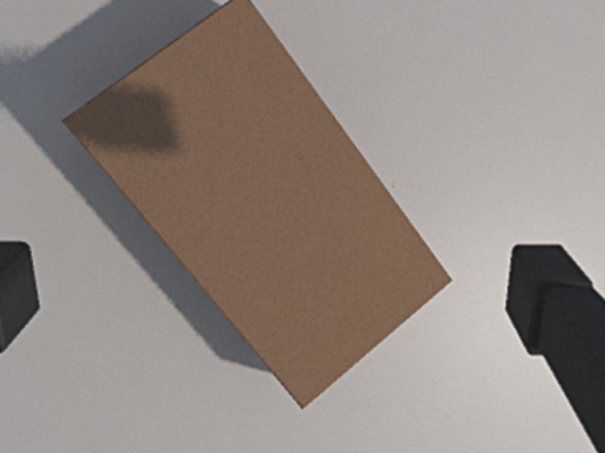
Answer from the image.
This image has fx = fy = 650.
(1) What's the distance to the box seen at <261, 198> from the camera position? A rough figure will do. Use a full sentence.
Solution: The distance between the lens and the box seen at <261, 198> is 195 millimeters.
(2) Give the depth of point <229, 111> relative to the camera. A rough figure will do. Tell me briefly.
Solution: Point <229, 111> lies at roughly 190 millimeters from the camera.
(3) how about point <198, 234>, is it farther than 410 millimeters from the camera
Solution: No
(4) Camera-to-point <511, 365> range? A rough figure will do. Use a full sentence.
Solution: Relative to the camera, point <511, 365> sits at a depth of 256 millimeters.
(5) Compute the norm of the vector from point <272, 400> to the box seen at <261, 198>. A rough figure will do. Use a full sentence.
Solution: The real-world distance between point <272, 400> and the box seen at <261, 198> is approximately 82 millimeters.
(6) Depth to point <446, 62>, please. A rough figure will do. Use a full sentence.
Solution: Relative to the camera, point <446, 62> sits at a depth of 236 millimeters.
